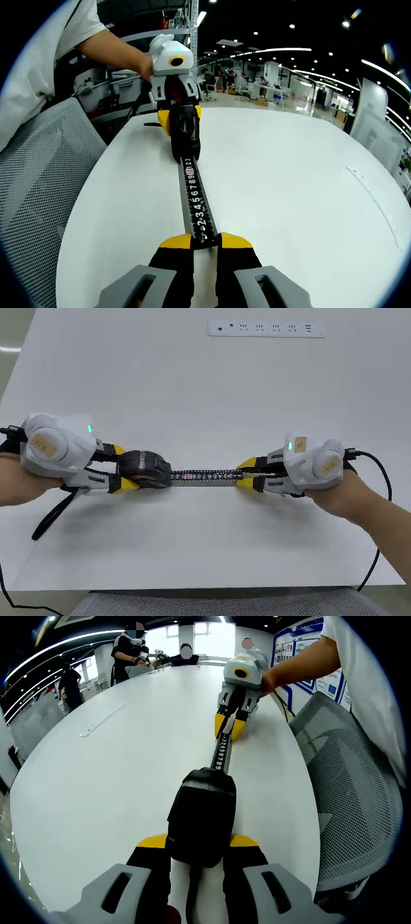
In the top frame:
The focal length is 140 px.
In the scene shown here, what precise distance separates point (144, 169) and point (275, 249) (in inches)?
8.59

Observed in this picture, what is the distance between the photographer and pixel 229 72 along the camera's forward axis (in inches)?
197.45

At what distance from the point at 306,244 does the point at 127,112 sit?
124.3 cm

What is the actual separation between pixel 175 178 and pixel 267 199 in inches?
5.19

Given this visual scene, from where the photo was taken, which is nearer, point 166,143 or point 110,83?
point 166,143

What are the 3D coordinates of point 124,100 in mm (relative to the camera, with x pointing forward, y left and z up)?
(1050, 728, 489)

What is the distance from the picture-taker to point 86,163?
232 mm

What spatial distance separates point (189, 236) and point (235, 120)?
396mm

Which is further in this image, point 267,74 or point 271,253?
point 267,74

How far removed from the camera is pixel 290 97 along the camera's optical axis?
4402 mm

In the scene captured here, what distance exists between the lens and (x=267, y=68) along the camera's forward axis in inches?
167.72

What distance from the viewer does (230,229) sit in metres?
0.129

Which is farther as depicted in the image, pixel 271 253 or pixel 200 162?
pixel 200 162

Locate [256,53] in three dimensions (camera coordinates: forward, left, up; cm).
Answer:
(446.0, -206.9, 424.6)

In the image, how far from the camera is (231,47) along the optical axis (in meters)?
4.557

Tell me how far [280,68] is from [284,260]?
6159 millimetres

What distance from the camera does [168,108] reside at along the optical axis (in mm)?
247

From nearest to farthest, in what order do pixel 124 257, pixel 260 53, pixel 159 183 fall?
pixel 124 257 → pixel 159 183 → pixel 260 53

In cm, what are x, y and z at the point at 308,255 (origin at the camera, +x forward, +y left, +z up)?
(8.5, -10.7, -10.2)

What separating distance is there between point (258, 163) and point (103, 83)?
4.570 ft

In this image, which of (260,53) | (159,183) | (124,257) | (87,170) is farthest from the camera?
(260,53)

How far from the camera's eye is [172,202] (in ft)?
0.530

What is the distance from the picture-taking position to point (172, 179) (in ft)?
0.652
